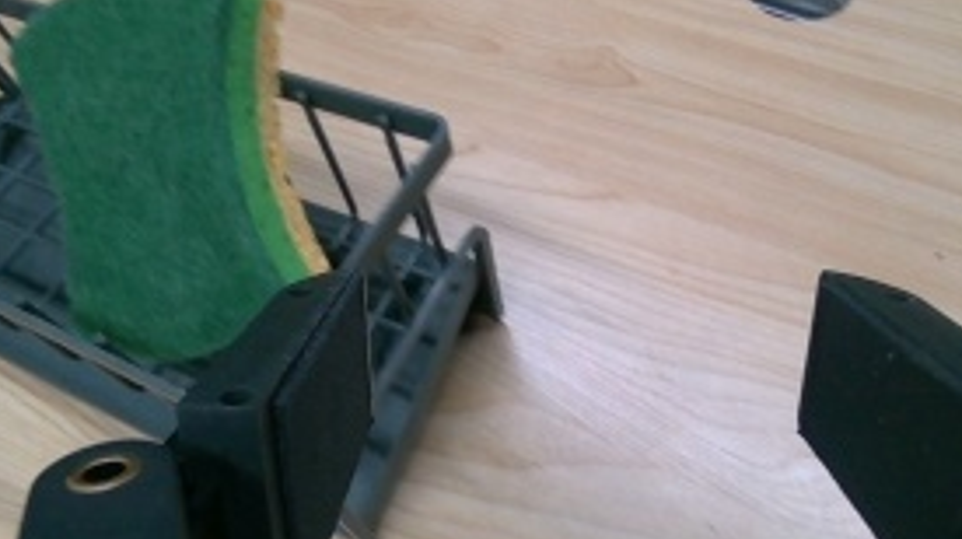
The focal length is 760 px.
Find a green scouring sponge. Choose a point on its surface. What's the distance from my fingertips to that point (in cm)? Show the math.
Where the fingertips would meet: at (587, 341), depth ~ 11.2 cm
Green scouring sponge: at (145, 57), depth ~ 19.1 cm
Forward = object depth - fingertip depth = 19.1 - 11.2 = 7.9 cm
Right of the fingertips ~ -10.5 cm
Down from the fingertips ~ -6.7 cm
Distance = sqrt(forward**2 + right**2 + down**2) = sqrt(7.9**2 + (-10.5)**2 + (-6.7)**2) = 14.7 cm
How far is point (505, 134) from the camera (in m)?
0.33
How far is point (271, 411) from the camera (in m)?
0.07
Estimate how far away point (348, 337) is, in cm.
9.4
